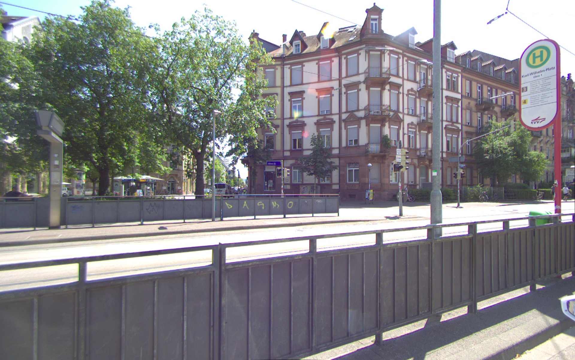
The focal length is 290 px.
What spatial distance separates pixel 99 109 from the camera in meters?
20.3

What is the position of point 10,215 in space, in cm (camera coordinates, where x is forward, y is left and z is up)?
(864, 818, -93)

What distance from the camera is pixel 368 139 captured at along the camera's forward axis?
30358mm

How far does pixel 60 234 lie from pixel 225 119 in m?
10.5

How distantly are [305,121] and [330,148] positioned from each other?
4.17m

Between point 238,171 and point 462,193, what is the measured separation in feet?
76.2

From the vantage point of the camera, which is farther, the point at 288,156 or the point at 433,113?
the point at 288,156

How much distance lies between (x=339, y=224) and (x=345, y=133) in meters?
21.5

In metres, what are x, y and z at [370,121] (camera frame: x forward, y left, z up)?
(30.20, -8.27, 6.01)

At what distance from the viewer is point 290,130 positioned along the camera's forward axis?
112 feet

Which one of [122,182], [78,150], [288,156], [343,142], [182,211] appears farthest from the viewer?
[122,182]

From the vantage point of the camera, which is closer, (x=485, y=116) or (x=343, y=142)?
(x=343, y=142)

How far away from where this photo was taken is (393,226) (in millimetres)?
10605

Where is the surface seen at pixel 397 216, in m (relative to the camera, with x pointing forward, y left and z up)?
(13.91, -5.08, -1.54)

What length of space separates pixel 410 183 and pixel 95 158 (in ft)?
96.2

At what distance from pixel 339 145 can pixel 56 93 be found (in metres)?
23.9

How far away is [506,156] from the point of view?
31870 millimetres

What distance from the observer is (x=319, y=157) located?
28204mm

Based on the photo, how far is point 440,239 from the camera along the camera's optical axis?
320 inches

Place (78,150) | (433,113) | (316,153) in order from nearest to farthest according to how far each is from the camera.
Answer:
(433,113)
(78,150)
(316,153)

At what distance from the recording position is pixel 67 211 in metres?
9.31

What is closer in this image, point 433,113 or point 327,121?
point 433,113

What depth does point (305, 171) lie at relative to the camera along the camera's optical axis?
3337 centimetres
